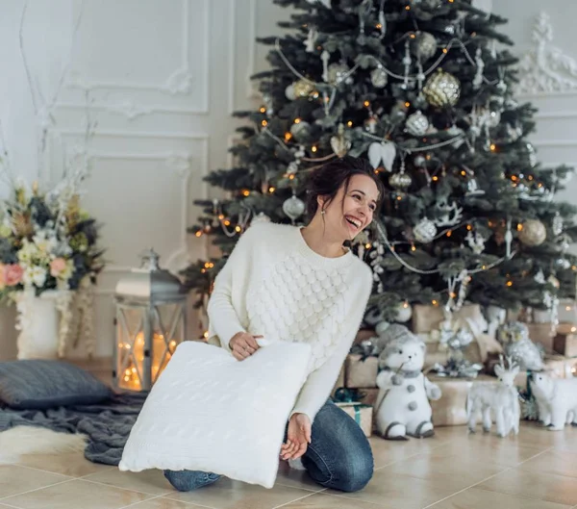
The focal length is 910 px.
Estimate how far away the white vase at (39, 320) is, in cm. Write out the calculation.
Endpoints: (30, 291), (30, 359)
Actual size ≈ 30.4 cm
Size in the image = 359 - 291 = 68 px
Depth = focal length * actual size / size in the image = 910 * 30.4 / 68 = 406.8 cm
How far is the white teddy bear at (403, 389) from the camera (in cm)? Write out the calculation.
Endpoints: (402, 326), (395, 439)
Actual size ≈ 38.8 cm
Size in the image = sqrt((402 - 395)^2 + (439 - 326)^2) = 113 px
Depth = focal length * actual size / size in the image = 910 * 38.8 / 113 = 312.5 cm
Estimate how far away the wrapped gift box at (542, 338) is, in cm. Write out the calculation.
Endpoints: (546, 322), (546, 353)
Actual size ≈ 13.5 cm
Size in the image = 353 - 322 = 31 px
Depth = focal length * actual size / size in the image = 910 * 13.5 / 31 = 396.3 cm
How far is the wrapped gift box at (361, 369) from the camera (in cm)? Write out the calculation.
Endpoints: (357, 354), (357, 388)
Actual size ≈ 12.5 cm
Size in the image = 388 - 354 = 34 px
Depth = focal length * actual size / size in the image = 910 * 12.5 / 34 = 334.6 cm
